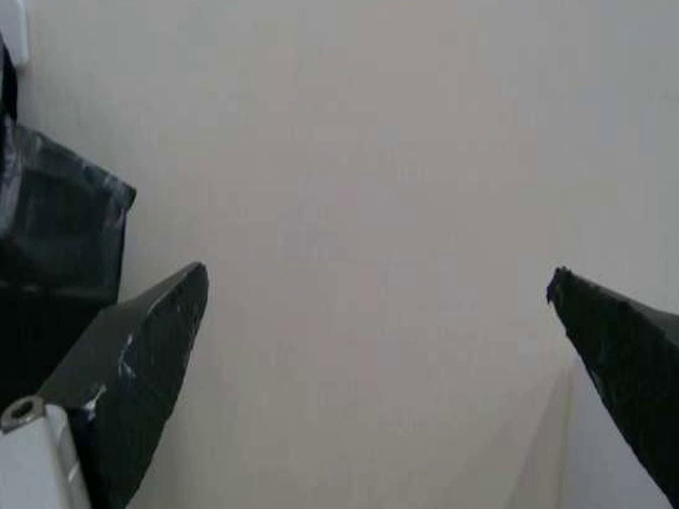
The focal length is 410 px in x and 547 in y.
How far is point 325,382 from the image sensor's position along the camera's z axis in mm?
444

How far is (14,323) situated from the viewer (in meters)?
0.336

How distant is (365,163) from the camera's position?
1.426 ft

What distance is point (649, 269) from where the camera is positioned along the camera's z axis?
482 millimetres

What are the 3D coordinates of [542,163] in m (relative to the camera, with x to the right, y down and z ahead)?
(0.227, -0.077, 0.458)

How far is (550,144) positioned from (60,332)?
0.510 m

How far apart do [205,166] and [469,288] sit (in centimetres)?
30.2

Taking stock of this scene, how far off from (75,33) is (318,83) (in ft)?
0.784

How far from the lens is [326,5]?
1.377 feet

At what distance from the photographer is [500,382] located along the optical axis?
0.469 meters

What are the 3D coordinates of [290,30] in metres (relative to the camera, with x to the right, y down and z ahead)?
(-0.050, -0.171, 0.417)

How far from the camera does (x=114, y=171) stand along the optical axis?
40.3cm

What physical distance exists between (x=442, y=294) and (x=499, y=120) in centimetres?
15.6

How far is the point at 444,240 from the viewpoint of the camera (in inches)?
17.73

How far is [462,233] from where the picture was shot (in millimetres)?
452

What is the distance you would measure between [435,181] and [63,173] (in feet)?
1.175

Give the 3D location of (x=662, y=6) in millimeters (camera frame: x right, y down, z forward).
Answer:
(363, -209, 464)

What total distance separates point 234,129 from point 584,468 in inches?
18.48
